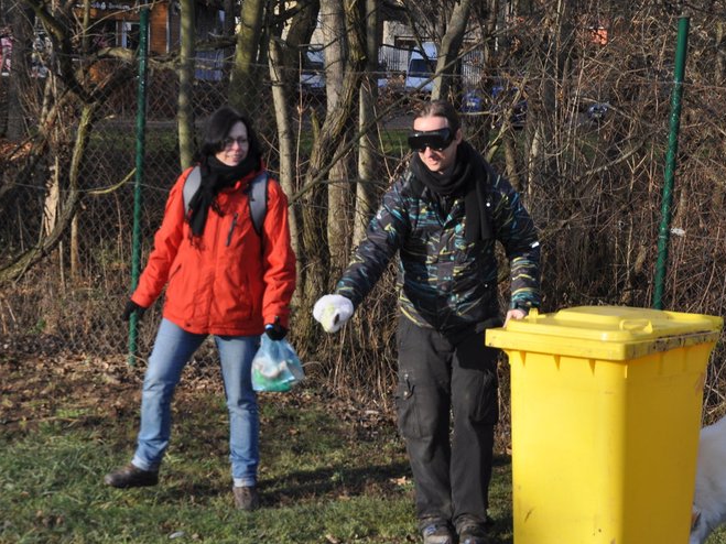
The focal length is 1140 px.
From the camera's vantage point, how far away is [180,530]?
4934 mm

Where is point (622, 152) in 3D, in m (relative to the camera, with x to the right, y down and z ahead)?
(1.50, -0.69, 6.52)

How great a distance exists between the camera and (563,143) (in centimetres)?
669

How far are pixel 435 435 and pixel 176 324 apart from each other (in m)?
1.29

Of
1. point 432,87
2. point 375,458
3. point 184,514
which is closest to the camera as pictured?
point 184,514

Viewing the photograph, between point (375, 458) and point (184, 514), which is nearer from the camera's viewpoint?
point (184, 514)

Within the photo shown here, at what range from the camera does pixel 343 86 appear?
765cm

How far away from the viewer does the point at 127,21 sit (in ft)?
30.7

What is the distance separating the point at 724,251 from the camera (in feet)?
20.3

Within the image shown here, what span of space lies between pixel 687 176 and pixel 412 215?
7.45 feet

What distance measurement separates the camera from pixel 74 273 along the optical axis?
852 cm

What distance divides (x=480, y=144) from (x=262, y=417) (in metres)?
2.14

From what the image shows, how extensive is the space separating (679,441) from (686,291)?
93.9 inches

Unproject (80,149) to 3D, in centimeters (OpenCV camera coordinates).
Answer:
(-205, -89, 835)

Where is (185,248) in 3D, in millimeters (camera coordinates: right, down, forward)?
(-806, -107, 5207)

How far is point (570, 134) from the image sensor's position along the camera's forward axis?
262 inches

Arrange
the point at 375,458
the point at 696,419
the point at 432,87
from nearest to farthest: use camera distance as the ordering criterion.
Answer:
the point at 696,419
the point at 375,458
the point at 432,87

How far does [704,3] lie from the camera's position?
24.1ft

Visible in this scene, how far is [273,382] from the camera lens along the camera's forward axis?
16.2 ft

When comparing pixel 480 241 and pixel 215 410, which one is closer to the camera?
pixel 480 241

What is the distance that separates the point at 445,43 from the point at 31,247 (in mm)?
3685

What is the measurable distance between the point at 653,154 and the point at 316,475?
8.61ft

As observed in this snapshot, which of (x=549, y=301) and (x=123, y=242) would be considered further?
(x=123, y=242)
